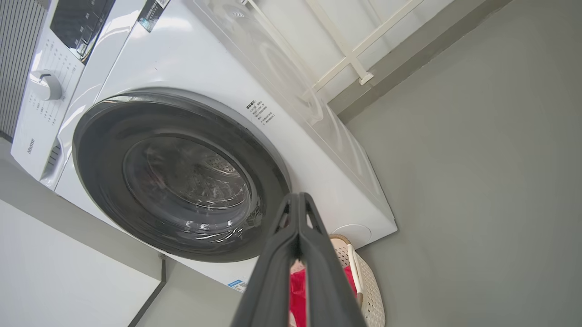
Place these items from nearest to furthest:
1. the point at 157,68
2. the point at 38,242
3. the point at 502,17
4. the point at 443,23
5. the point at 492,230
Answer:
the point at 157,68, the point at 492,230, the point at 502,17, the point at 443,23, the point at 38,242

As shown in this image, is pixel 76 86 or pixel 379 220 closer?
pixel 76 86

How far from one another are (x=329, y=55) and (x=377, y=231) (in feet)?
3.68

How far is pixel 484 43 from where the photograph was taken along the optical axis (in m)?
0.85

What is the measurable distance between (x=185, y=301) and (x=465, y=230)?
1.50 metres

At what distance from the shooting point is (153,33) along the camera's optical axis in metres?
0.35

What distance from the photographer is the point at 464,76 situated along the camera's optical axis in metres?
0.83

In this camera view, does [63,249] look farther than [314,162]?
Yes

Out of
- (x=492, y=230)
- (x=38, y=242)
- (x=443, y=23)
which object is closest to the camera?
(x=492, y=230)

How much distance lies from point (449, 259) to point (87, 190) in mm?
859

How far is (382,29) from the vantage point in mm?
1128

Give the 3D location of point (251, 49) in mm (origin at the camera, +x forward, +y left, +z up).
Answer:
(462, 78, 276)

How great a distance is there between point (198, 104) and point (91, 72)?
0.720 feet

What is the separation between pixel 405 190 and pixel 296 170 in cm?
41.3

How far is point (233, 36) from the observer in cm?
42.2

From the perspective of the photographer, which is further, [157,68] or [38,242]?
[38,242]

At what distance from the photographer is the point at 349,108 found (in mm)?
1232

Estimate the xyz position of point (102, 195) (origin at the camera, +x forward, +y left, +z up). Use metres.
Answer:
(0.539, 0.453, -0.032)

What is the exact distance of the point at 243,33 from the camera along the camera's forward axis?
1.615 ft

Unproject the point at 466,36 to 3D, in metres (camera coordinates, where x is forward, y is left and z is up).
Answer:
(0.970, -0.810, 0.666)

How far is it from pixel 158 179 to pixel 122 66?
29.0 cm

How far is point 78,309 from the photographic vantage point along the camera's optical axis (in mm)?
1600

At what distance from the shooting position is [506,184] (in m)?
0.50
